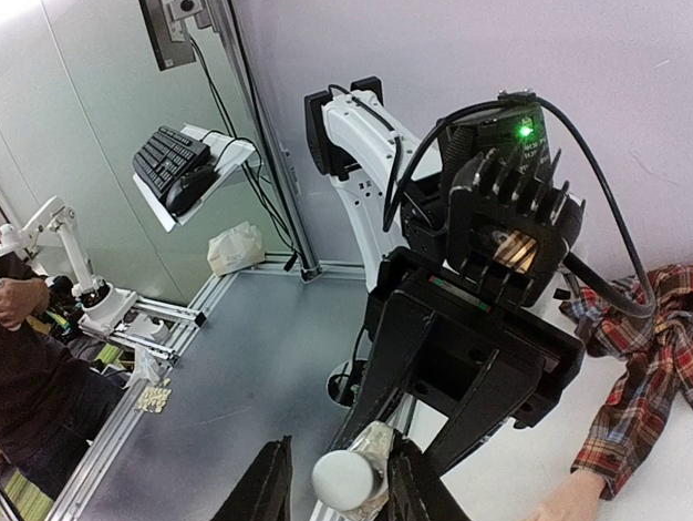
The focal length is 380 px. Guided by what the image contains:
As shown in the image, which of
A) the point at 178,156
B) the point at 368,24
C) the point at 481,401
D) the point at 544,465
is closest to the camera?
the point at 481,401

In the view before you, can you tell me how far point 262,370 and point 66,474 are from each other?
61.7 centimetres

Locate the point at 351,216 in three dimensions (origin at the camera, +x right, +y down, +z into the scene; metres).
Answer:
(0.007, -0.059, 0.514)

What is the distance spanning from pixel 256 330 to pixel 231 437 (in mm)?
249

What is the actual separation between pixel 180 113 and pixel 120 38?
0.39 metres

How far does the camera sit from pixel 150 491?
51.9 cm

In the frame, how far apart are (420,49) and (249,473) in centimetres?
58.5

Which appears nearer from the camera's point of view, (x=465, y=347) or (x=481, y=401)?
(x=481, y=401)

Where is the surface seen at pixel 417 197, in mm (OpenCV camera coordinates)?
(56, -49, 292)

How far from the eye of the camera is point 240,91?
626 millimetres

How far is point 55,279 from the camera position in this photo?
2.39m

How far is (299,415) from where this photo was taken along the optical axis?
0.60m

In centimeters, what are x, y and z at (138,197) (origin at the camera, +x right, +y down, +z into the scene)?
(-94.0, -28.5, 154.1)

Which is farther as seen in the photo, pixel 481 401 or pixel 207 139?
pixel 207 139

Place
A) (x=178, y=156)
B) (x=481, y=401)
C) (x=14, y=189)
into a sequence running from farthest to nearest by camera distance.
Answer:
(x=14, y=189)
(x=178, y=156)
(x=481, y=401)

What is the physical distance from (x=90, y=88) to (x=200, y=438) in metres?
1.43

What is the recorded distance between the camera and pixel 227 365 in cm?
72.5

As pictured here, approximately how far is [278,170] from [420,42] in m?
0.36

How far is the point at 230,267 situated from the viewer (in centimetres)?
95.9

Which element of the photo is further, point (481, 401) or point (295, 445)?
point (295, 445)

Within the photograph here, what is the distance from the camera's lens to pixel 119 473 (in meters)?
0.55

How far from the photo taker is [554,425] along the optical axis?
486 mm

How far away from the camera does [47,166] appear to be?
5.462ft
